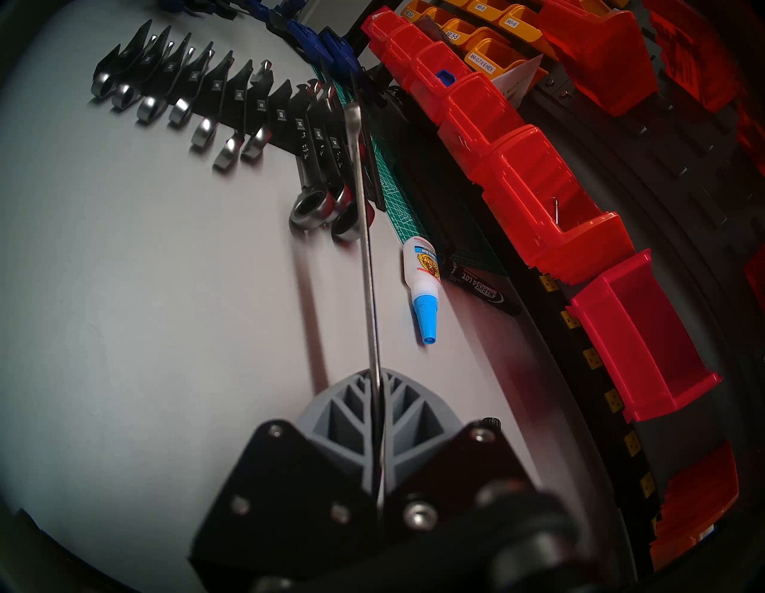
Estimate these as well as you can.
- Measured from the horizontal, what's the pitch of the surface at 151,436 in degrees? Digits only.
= 0
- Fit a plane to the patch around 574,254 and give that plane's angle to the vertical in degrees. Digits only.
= 10
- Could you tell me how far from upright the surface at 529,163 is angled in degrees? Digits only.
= 11
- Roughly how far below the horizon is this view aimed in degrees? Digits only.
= 35
